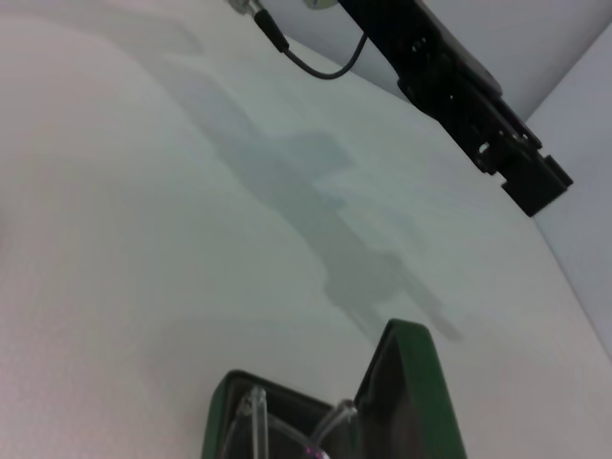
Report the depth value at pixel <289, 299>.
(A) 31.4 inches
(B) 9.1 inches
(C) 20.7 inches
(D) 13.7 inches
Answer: (D) 13.7 inches
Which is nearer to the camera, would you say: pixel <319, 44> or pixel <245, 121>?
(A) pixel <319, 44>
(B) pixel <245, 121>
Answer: (B) pixel <245, 121>
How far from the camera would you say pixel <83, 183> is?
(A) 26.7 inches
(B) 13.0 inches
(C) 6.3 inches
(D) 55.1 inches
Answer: (B) 13.0 inches
